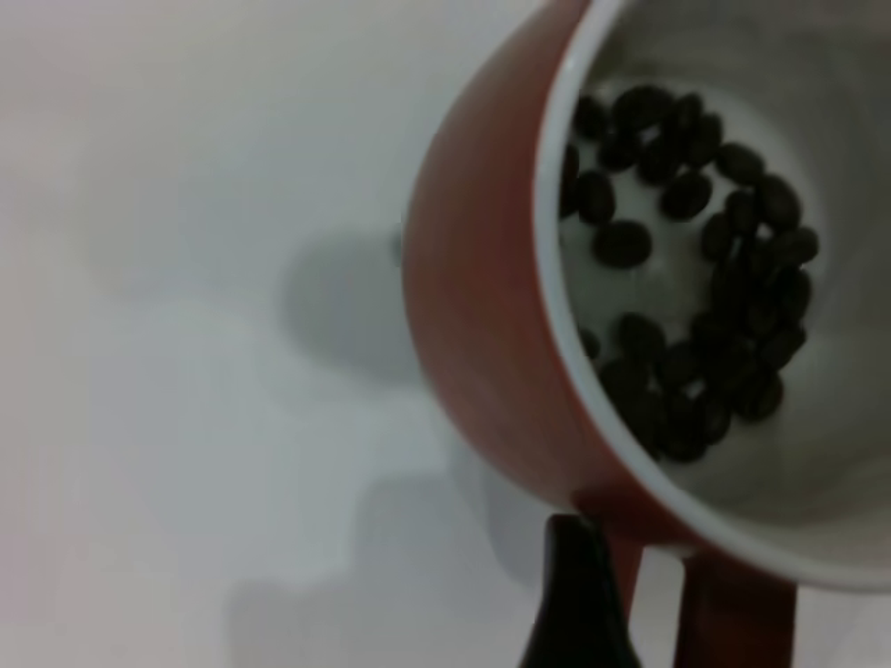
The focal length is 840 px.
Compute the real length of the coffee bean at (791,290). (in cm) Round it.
1 cm
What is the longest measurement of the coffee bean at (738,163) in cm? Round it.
1 cm
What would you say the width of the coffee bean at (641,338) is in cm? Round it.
1 cm
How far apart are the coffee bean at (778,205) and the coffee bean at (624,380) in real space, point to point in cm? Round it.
5 cm
